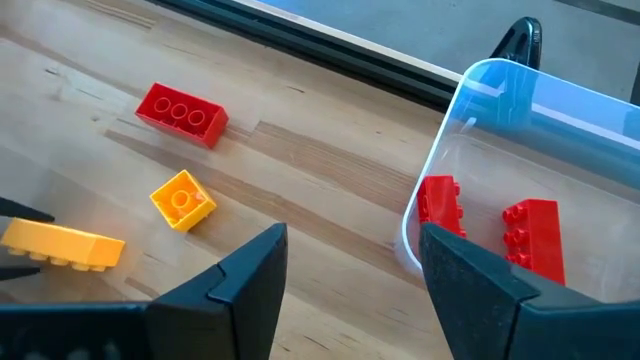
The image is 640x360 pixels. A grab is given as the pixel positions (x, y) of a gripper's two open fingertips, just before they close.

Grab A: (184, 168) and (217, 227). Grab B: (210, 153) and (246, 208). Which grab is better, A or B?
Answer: A

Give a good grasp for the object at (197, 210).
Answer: [[160, 227], [219, 181]]

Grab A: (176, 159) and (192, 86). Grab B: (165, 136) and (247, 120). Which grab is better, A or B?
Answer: A

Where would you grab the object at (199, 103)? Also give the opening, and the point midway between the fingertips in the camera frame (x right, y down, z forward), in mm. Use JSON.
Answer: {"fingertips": [[170, 149], [202, 95]], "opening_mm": 54, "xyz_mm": [-117, -50, 272]}

